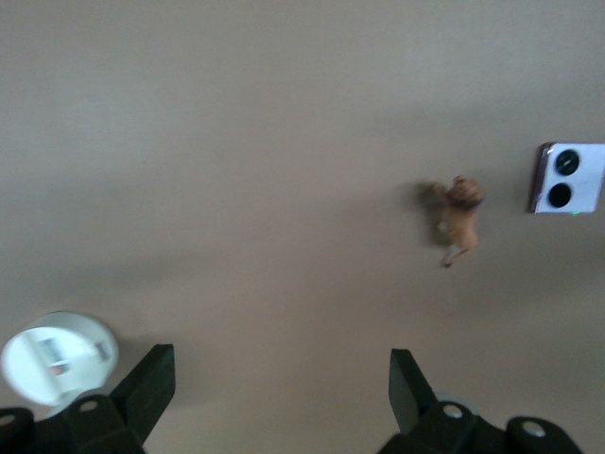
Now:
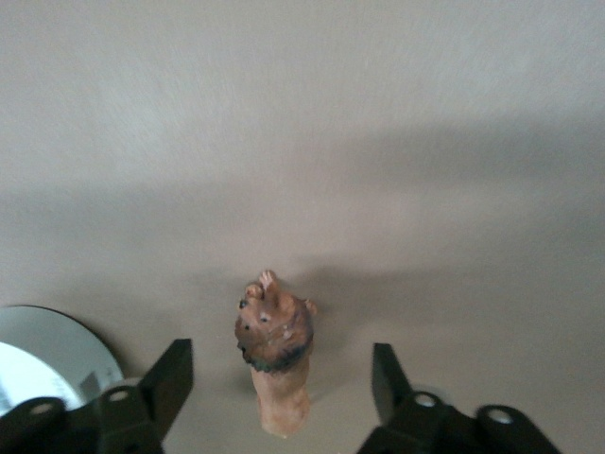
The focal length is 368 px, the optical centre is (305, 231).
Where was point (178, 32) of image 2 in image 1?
[128, 197]
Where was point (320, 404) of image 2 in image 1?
[208, 353]
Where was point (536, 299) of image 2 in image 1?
[297, 298]
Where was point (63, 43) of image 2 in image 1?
[77, 202]
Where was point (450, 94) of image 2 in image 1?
[246, 217]
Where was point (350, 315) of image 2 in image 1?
[216, 311]
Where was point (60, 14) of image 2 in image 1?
[75, 191]
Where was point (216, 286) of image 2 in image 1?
[153, 301]
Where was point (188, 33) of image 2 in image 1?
[132, 197]
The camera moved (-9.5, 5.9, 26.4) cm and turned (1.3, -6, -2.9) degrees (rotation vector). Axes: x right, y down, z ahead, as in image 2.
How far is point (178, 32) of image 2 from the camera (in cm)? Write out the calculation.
Same point in image 1: (128, 197)
Lens distortion: small
Without the rotation = (128, 197) rotated by (-1.3, 6, 2.9) degrees = (175, 199)
Parallax in y = 199 - 32 = 167 px
Pixels from centre = 199 - 231 = -32 px
Depth = (focal length × move down - pixels from centre × move ahead) / parallax = (368 × 5.9 - (-32) × 26.4) / 167 = (2171.2 - (-844.8)) / 167 = 3016 / 167 = 18.1 cm
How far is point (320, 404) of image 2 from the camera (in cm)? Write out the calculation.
Same point in image 1: (208, 353)
Lens distortion: small
Without the rotation = (208, 353) rotated by (-1.3, 6, 2.9) degrees = (242, 355)
Parallax in x = 242 - 320 = -78 px
Pixels from centre = 242 - 305 = -63 px
Depth = (focal length × move right - pixels from centre × move ahead) / parallax = (368 × (-9.5) - (-63) × 26.4) / (-78) = (-3496 - (-1663.2)) / (-78) = -1832.8 / (-78) = 23.5 cm
